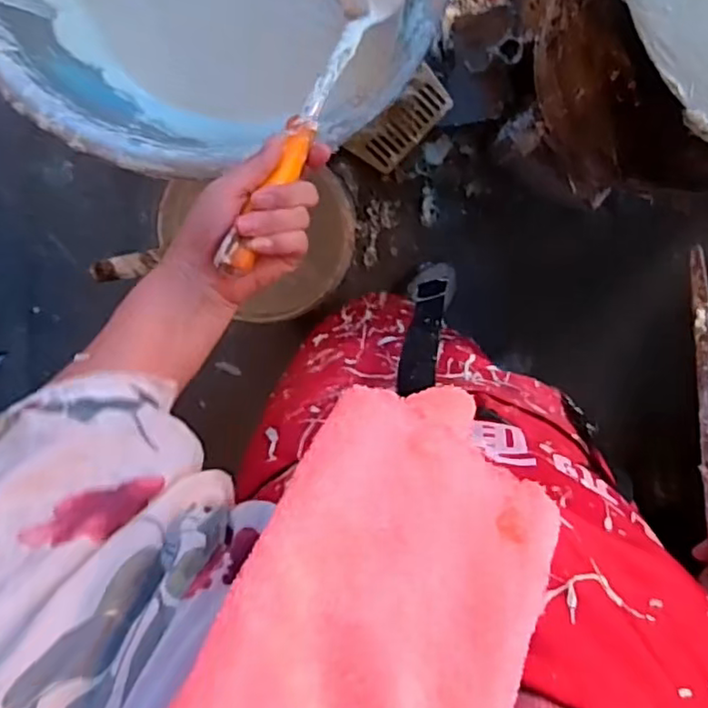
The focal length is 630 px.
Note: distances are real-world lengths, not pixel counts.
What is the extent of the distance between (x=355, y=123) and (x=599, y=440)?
109.4cm

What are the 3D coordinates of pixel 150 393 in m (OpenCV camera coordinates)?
(-0.120, 0.021, 0.431)

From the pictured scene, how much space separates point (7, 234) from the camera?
144.1cm

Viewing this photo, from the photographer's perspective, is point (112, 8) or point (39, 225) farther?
point (39, 225)

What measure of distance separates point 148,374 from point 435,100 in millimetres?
527

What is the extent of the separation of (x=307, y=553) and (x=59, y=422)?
20.5 centimetres

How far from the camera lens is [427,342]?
1.724 ft

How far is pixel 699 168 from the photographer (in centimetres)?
55.3

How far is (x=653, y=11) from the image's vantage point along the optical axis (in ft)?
1.438

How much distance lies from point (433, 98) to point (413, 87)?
1.18 inches

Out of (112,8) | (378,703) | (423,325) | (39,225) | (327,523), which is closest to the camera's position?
(378,703)

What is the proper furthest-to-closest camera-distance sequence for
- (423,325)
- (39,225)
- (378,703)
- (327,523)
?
(39,225), (423,325), (327,523), (378,703)

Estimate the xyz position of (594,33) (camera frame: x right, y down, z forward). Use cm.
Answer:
(23.1, -30.8, 53.9)

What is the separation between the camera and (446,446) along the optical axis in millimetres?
261

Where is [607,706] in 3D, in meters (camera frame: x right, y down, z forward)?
(0.091, 0.122, 0.220)

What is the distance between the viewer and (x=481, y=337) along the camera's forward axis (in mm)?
1425

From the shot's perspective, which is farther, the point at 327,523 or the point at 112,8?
the point at 112,8

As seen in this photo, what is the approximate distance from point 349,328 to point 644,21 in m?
0.438

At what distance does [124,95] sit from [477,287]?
0.850 metres

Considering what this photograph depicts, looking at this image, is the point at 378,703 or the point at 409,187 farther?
the point at 409,187

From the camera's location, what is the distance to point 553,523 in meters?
0.249

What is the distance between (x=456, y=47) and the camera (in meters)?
1.190

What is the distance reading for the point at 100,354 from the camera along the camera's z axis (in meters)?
0.436
